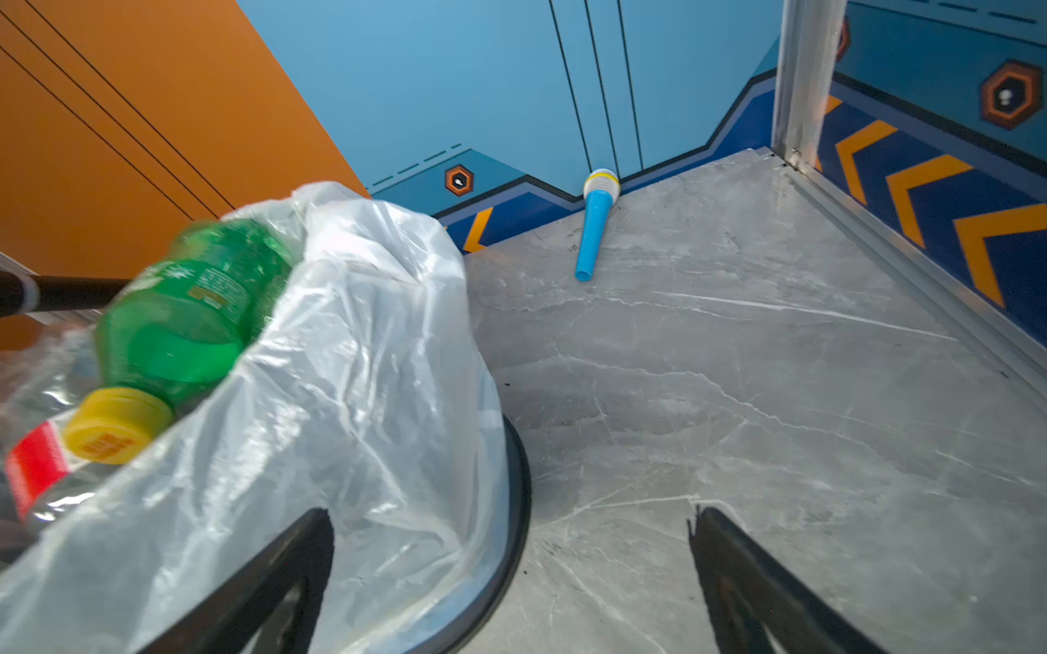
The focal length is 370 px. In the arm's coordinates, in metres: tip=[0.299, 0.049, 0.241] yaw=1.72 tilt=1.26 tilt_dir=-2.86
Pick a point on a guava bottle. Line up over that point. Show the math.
Guava bottle: pixel (176, 328)
Spot straight below the gripper: (639, 630)
Error right in the image ≈ -0.179 m
Error up in the image ≈ 0.105 m
Image right, in the arm's axes = (cos(yaw), sin(yaw)) = (cos(1.72), sin(1.72)) = (-0.149, 0.989)
Image up, in the arm's axes = (-sin(yaw), cos(yaw)) = (-0.989, -0.149)
Move = error right × image right + error up × image up = -0.179 × (-0.149, 0.989) + 0.105 × (-0.989, -0.149) = (-0.077, -0.193) m
New position = tip + move = (0.299, 0.049) + (-0.077, -0.193) = (0.222, -0.144) m
Distance to move = √((-0.077)² + (-0.193)²) = 0.208 m
Lined up before the move (within 0.02 m)? 0.208 ≥ 0.02, so no
